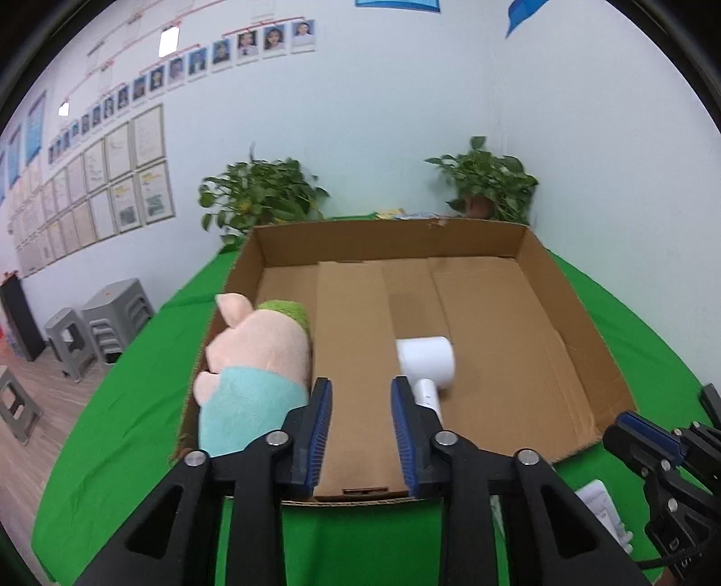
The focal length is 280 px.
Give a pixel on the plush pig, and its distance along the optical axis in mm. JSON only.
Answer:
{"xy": [253, 374], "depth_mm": 206}

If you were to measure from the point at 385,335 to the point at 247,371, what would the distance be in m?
0.133

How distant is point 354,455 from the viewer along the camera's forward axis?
7.53 inches

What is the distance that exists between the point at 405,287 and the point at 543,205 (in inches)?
32.68

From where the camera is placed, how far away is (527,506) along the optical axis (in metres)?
0.049

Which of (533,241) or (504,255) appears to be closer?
(533,241)

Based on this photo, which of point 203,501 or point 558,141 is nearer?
point 203,501

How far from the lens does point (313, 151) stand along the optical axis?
40.84 inches

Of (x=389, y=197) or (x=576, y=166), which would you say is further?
(x=389, y=197)

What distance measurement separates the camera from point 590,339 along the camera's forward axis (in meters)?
0.259

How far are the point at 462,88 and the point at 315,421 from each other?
1.366 m

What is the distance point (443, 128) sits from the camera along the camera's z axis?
38.47 inches

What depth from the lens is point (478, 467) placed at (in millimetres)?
65

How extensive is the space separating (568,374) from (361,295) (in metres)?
0.290

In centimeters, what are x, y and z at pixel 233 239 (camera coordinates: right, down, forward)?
(-47.3, -27.8, 92.6)

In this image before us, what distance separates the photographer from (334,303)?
0.970 ft

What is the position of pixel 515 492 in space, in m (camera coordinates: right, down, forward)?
(0.044, 0.051, 0.058)

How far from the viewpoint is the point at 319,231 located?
40.6 centimetres
